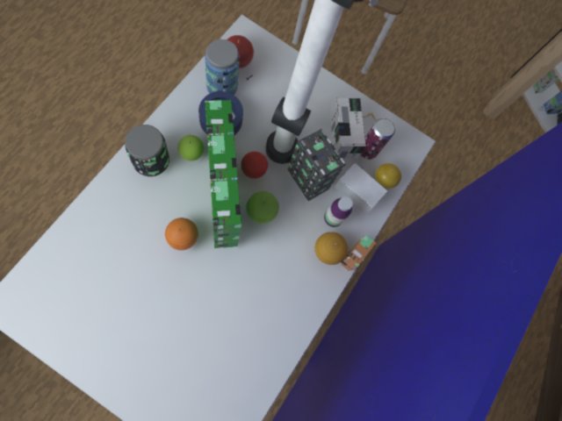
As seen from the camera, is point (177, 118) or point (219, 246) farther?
point (177, 118)

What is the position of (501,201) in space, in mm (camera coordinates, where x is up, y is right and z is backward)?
(20, 481, -1013)

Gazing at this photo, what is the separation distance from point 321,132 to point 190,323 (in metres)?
0.516

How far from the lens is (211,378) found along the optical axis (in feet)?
3.325

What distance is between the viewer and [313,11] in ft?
2.454

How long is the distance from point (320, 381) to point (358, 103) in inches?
35.19

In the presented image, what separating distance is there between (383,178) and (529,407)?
1.467 m

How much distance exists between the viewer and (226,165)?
93.9cm

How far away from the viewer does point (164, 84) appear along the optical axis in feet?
7.217

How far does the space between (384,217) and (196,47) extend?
153.0cm

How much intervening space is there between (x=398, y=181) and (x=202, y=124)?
1.662 ft

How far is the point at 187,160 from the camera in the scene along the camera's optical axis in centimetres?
112.7

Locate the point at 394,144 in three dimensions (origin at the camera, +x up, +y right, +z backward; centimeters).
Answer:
(17.7, 30.3, -123.9)

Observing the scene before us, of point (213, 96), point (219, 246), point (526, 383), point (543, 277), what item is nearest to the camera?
point (543, 277)

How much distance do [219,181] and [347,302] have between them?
3.876ft

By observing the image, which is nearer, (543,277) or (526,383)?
(543,277)

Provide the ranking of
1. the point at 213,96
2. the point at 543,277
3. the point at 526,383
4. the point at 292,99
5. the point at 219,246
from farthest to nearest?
the point at 526,383 → the point at 213,96 → the point at 219,246 → the point at 292,99 → the point at 543,277

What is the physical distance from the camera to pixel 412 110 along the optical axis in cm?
232.8

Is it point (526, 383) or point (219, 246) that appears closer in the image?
point (219, 246)

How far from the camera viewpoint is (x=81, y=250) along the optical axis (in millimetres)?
1058

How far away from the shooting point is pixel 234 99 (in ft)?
3.820

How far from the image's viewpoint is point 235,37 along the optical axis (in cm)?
118.7

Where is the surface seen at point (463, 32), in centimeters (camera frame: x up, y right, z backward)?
(96.6, 98.4, -251.3)
